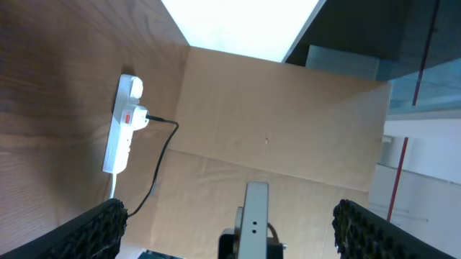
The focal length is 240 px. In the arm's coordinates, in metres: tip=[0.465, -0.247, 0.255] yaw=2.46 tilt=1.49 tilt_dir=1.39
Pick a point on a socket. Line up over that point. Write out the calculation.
Socket: at (123, 125)
Where the gripper would land: left of the picture
Error right in the picture ≈ 0.025 m
Error up in the picture ≈ -0.365 m
Picture right, in the arm's axes = (cos(yaw), sin(yaw)) = (cos(2.46), sin(2.46)) = (-0.777, 0.630)
Picture up, in the arm's axes = (-sin(yaw), cos(yaw)) = (-0.630, -0.777)
Move = error right * picture right + error up * picture up = 0.025 * (-0.777, 0.630) + (-0.365) * (-0.630, -0.777) = (0.211, 0.299) m
Target = tip + move = (0.465, -0.247) + (0.211, 0.299) = (0.676, 0.052) m
Length of the move = sqrt(0.211^2 + 0.299^2) = 0.366 m
Already lined up (within 0.02 m)? 0.366 >= 0.02, so no
